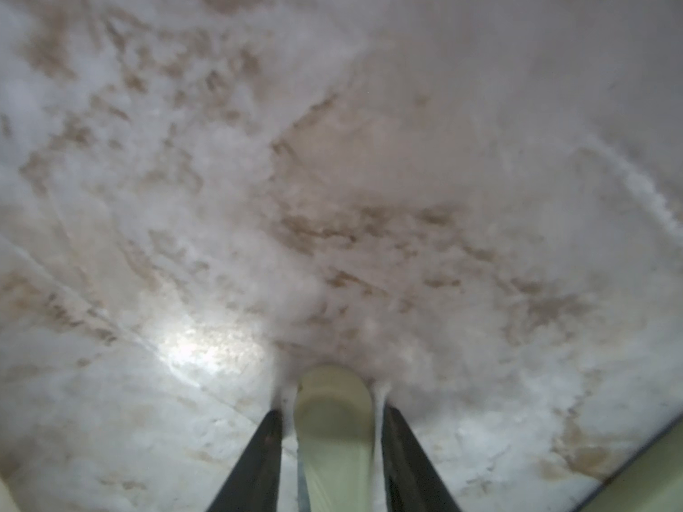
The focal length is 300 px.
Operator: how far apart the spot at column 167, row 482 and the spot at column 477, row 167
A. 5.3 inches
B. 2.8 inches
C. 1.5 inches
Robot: A
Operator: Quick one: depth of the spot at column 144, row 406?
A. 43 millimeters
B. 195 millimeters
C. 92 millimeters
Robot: C
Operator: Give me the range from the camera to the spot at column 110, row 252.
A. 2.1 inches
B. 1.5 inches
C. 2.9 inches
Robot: C
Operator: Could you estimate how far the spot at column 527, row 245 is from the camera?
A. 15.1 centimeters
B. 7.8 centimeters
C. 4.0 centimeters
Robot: B
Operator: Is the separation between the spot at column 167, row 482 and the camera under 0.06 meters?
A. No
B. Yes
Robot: A
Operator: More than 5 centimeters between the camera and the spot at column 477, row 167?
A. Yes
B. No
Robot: A
